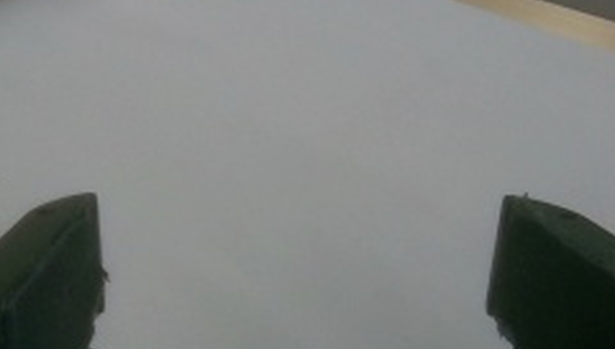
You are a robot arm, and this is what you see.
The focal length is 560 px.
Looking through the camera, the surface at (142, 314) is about 0.201 metres away.
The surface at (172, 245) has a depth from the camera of 0.226 metres.
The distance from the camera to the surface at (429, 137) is 0.292 metres.
